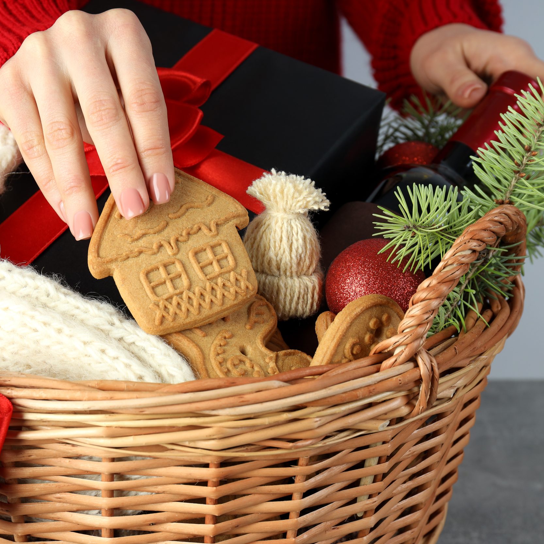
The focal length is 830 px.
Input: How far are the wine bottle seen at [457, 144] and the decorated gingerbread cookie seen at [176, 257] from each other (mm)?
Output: about 211 mm
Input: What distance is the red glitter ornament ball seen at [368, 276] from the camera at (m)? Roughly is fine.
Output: about 0.42 m
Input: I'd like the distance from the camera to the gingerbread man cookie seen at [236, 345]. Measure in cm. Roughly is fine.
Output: about 41 cm
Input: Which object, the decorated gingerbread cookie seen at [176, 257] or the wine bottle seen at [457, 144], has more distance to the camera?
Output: the wine bottle
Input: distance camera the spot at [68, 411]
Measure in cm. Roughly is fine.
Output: about 35 cm
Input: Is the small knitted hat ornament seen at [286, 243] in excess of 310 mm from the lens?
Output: yes
